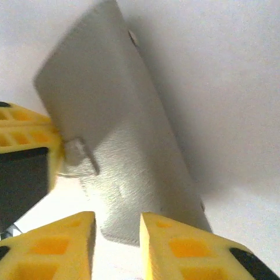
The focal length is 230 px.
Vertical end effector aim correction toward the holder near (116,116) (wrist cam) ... up
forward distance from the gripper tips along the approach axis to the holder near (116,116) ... 26 millimeters
